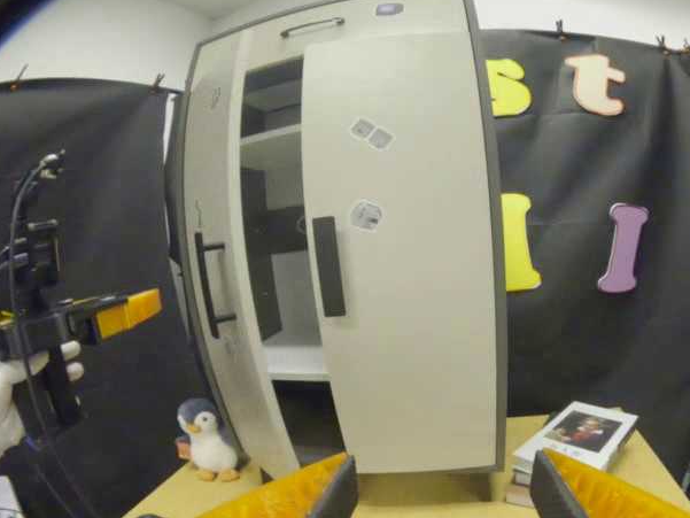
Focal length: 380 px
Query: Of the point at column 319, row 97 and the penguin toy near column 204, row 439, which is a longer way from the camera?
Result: The penguin toy near column 204, row 439
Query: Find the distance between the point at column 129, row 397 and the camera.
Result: 1013 millimetres
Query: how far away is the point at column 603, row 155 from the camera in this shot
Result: 857 millimetres
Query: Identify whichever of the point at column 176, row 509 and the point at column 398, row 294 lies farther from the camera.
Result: The point at column 176, row 509
